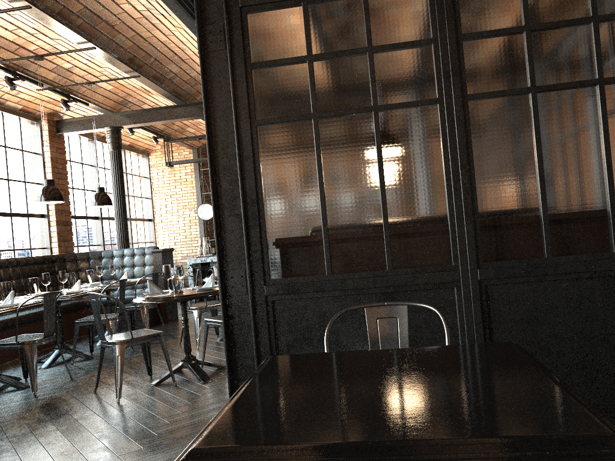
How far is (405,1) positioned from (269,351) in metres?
1.92

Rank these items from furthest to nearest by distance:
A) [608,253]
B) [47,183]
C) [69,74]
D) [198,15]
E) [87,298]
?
1. [87,298]
2. [69,74]
3. [47,183]
4. [198,15]
5. [608,253]

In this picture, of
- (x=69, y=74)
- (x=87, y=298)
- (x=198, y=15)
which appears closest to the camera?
(x=198, y=15)

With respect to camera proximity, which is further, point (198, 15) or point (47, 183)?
point (47, 183)

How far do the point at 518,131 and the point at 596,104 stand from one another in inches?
15.0

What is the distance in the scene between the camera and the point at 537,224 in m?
2.61

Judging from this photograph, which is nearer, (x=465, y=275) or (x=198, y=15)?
(x=465, y=275)

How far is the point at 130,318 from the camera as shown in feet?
25.6

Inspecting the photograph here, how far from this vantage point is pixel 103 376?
5022 millimetres

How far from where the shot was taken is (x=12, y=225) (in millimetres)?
8128

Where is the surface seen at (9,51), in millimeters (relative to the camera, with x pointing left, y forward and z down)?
(3466, 6203, -2088)

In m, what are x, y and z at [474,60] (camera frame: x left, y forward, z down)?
(-0.83, 2.65, -0.84)

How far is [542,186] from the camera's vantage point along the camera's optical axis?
2.59 m

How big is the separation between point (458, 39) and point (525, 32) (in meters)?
0.32

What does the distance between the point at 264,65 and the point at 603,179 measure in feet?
5.81

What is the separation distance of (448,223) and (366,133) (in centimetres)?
62

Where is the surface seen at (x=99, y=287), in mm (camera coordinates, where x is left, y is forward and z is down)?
(2589, 6646, 708)

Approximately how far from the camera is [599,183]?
257 cm

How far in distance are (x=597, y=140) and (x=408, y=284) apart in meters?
1.14

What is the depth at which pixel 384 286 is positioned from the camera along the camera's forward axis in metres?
2.68

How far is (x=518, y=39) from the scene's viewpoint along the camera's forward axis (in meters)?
2.62

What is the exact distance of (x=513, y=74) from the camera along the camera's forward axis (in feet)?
8.59

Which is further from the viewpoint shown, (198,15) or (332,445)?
(198,15)
